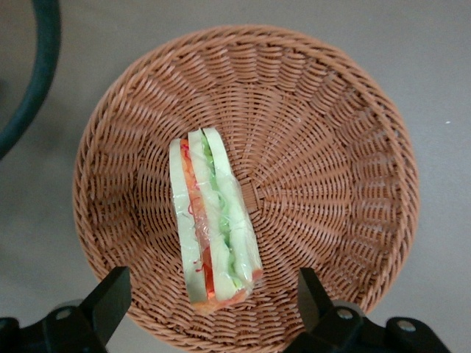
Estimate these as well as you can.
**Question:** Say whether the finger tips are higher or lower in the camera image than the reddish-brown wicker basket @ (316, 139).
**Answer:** lower

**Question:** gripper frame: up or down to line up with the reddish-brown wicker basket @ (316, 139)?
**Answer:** up

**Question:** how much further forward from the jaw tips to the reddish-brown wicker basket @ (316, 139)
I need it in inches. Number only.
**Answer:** 4.7

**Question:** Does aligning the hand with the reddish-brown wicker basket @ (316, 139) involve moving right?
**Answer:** yep

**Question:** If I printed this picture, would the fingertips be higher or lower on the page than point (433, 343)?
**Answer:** higher

